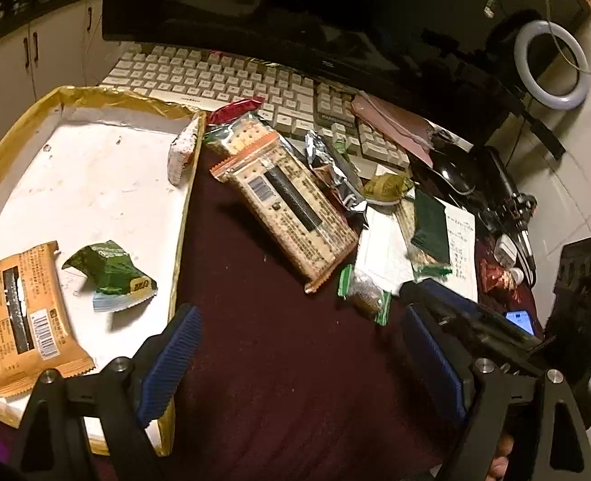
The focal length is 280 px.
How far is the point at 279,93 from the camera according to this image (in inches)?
12.79

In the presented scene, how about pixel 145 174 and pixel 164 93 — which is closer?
pixel 145 174

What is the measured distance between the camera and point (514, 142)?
38.7cm

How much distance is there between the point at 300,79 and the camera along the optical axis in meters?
0.35

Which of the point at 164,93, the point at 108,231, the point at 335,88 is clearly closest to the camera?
the point at 108,231

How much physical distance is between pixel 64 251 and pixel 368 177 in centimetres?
33.0

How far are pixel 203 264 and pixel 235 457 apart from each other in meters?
0.14

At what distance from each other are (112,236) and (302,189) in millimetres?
156

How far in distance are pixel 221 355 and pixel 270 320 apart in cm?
4.4

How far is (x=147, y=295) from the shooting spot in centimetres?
16.3

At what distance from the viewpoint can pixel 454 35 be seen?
0.29 meters

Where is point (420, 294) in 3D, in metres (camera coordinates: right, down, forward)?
(0.078, 0.034, 0.163)

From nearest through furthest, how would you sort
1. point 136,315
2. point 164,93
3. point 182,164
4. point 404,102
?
1. point 136,315
2. point 182,164
3. point 164,93
4. point 404,102

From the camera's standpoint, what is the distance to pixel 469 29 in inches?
10.57

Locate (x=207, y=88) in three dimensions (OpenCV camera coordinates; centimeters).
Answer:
(-10.7, -18.1, 29.1)

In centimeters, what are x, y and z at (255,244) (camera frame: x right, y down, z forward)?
(-3.3, 0.3, 22.8)

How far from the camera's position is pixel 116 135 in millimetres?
234

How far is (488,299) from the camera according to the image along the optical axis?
11.19 inches

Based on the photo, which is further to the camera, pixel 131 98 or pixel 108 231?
pixel 131 98

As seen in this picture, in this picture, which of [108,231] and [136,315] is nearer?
[136,315]

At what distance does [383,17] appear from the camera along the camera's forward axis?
0.28 meters

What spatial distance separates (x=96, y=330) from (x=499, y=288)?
404 mm

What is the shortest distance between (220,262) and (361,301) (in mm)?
115
